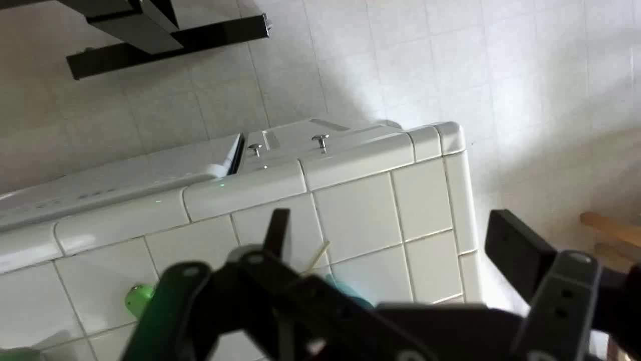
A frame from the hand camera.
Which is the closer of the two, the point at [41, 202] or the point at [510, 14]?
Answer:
point at [41, 202]
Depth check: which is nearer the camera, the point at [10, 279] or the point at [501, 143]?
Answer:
point at [10, 279]
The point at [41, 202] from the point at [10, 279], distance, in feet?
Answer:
0.6
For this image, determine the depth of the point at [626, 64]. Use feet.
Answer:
5.4
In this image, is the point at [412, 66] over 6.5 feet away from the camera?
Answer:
no
